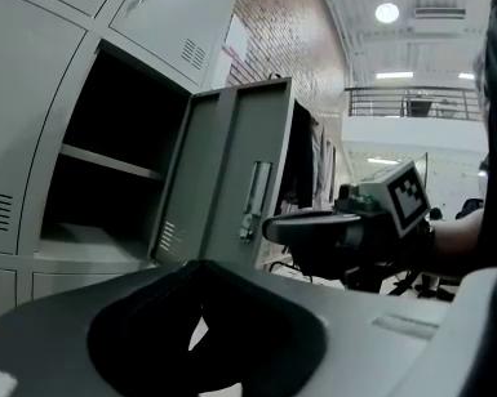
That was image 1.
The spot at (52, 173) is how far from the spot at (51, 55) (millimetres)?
198 mm

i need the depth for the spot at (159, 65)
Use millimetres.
324 mm

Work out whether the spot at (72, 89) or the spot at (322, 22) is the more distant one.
The spot at (322, 22)

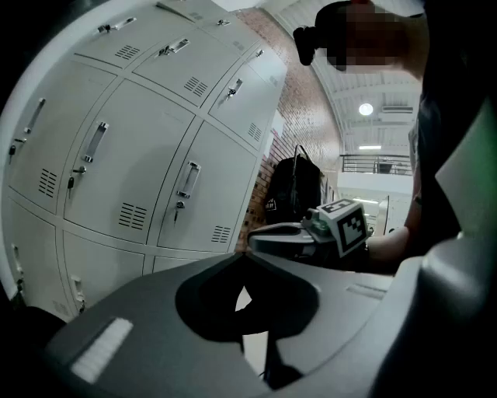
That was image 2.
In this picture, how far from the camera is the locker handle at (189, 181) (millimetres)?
324 mm

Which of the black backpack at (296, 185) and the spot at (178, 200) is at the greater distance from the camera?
The black backpack at (296, 185)

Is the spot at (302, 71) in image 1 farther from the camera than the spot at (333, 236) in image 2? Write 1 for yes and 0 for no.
1

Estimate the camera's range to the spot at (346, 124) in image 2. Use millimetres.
3039 mm

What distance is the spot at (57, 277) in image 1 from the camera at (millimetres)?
240 mm

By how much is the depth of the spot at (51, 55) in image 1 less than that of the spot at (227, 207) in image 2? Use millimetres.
264 mm

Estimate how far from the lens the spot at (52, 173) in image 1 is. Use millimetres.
213 mm

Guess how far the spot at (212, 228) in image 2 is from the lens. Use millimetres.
389 mm

